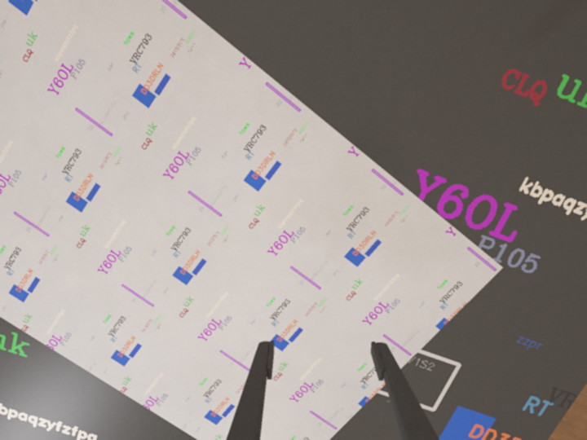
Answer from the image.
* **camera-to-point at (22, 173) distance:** 0.20 m
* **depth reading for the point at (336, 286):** 0.21 m
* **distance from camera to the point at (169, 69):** 0.18 m
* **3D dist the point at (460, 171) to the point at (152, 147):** 0.16 m
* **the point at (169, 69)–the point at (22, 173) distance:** 0.10 m
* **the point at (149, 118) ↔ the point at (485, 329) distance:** 0.22 m
